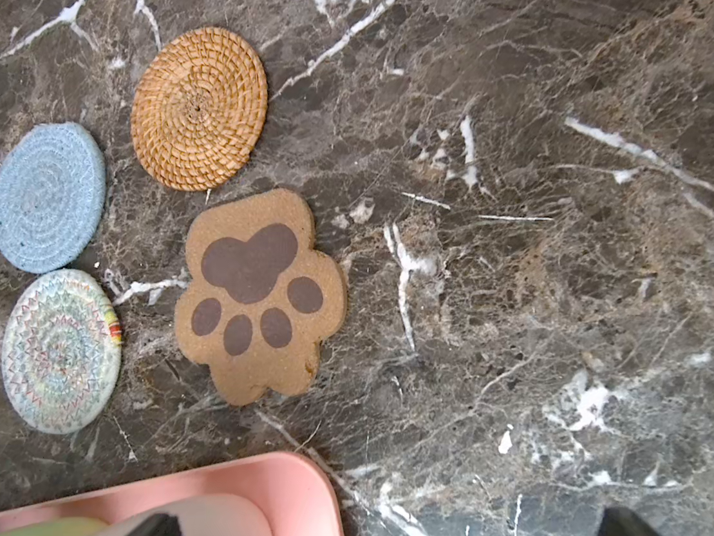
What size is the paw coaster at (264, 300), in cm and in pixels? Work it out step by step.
Actual span ~ 11.8 cm
Edge pixels: (230, 204), (284, 394)
Span in pixels = sqrt((284 - 230)**2 + (394 - 204)**2) = 198 px
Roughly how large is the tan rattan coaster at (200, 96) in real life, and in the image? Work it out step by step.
Actual span ~ 10.6 cm
Edge pixels: (182, 189), (216, 28)
Span in pixels = sqrt((216 - 182)**2 + (189 - 28)**2) = 165 px
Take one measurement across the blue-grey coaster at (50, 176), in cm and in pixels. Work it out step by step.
Actual span ~ 10.5 cm
Edge pixels: (48, 124), (48, 271)
Span in pixels = 271 - 124 = 147 px
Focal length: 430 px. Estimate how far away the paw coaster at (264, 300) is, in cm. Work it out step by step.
Depth = focal length * actual span / span in pixels = 430 * 11.8 / 198 = 25.6 cm
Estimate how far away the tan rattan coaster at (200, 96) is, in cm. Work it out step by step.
Depth = focal length * actual span / span in pixels = 430 * 10.6 / 165 = 27.6 cm
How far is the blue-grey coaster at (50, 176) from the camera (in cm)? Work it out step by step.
Depth = focal length * actual span / span in pixels = 430 * 10.5 / 147 = 30.7 cm
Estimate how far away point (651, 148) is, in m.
0.225
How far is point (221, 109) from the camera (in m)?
0.289
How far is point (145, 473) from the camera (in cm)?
28.8
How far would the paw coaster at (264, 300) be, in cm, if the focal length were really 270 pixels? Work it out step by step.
Depth = focal length * actual span / span in pixels = 270 * 11.8 / 198 = 16.1 cm
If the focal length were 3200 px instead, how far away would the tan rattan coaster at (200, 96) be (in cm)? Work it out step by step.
Depth = focal length * actual span / span in pixels = 3200 * 10.6 / 165 = 205.6 cm
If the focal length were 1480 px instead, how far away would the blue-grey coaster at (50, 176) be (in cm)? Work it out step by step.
Depth = focal length * actual span / span in pixels = 1480 * 10.5 / 147 = 105.7 cm
